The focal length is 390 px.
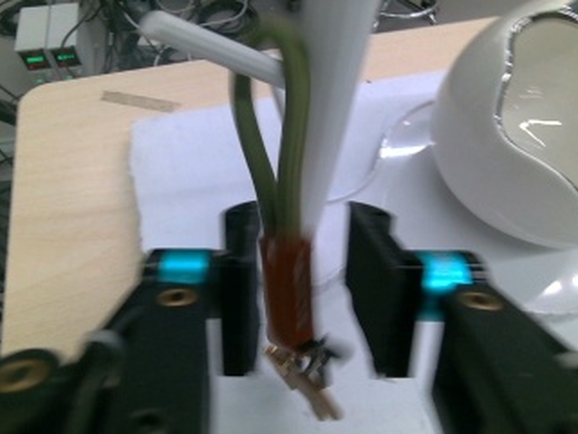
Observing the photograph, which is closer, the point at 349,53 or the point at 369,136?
the point at 349,53

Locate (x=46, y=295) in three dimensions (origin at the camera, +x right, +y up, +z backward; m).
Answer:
(-0.153, -0.049, -0.236)

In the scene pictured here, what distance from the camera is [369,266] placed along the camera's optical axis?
0.305ft

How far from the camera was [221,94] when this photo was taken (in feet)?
1.08

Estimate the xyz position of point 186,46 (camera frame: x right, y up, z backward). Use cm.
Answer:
(-2.6, 4.3, -9.7)

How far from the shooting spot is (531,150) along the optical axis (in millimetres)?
261

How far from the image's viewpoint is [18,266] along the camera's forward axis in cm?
24.4

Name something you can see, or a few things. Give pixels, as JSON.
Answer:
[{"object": "egg-shaped bowl", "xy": [533, 154]}]

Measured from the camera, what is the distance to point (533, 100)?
254mm

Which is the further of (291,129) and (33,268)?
(33,268)

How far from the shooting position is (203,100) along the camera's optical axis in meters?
0.33

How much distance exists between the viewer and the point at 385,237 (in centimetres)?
9.3

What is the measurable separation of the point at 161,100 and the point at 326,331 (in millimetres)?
233

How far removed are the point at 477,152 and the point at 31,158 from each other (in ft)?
1.00

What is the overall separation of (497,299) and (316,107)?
2.41 inches

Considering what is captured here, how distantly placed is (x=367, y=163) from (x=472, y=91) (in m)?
0.09

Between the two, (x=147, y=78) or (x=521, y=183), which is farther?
(x=147, y=78)

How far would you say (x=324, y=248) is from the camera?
236mm
